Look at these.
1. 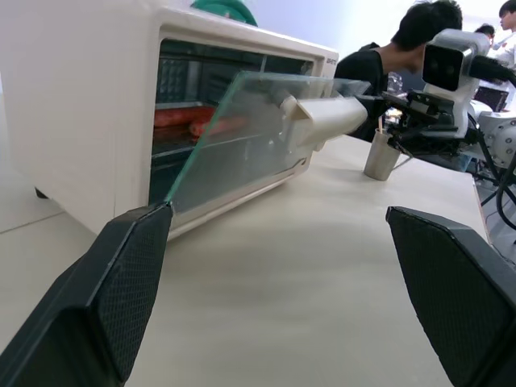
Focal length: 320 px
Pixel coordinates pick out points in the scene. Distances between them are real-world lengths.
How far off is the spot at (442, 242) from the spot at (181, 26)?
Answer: 17.3 cm
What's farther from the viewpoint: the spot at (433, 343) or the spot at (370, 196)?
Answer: the spot at (370, 196)
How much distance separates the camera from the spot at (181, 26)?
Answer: 17.9 cm
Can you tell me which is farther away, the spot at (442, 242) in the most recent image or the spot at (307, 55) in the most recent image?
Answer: the spot at (307, 55) in the most recent image
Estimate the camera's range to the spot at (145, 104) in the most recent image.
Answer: 18.8 cm
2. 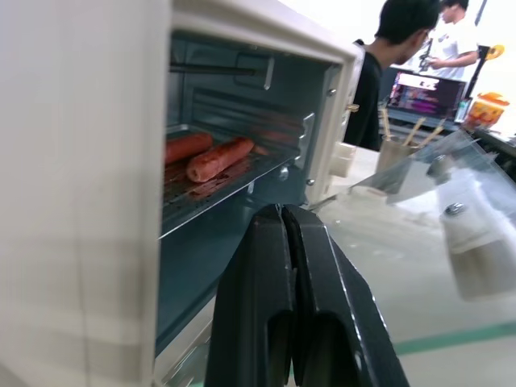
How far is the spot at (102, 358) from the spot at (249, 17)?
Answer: 15.0 cm
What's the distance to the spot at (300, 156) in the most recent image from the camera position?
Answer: 36.3 cm
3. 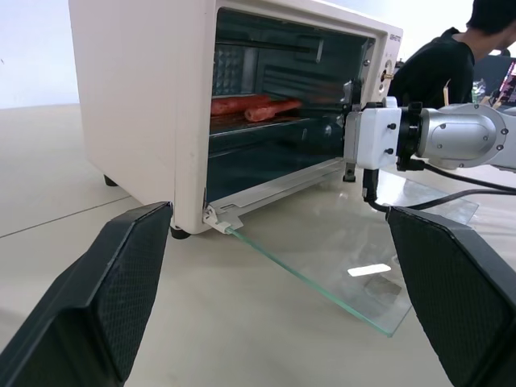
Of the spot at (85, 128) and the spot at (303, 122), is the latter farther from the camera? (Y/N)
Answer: Y
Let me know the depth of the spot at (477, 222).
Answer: 37.5 cm
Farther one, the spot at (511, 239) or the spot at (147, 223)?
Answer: the spot at (511, 239)
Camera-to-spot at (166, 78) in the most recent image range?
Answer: 22.3 cm
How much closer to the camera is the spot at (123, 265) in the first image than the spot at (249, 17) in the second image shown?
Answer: 6.0 cm
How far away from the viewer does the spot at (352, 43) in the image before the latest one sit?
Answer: 26.5 cm
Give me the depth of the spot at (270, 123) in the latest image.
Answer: 39.8 cm
